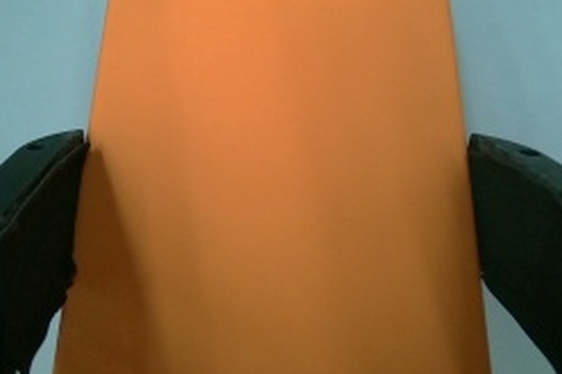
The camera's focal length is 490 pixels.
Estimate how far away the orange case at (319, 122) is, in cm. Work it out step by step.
Real size ≈ 6.5 cm
Edges: (91, 122), (461, 122)
Size in pixels = 461 − 91 = 370 px
Depth = focal length × real size / size in pixels = 490 × 6.5 / 370 = 8.6 cm
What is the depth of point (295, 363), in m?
0.076
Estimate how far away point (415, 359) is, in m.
0.076
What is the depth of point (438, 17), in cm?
9.3
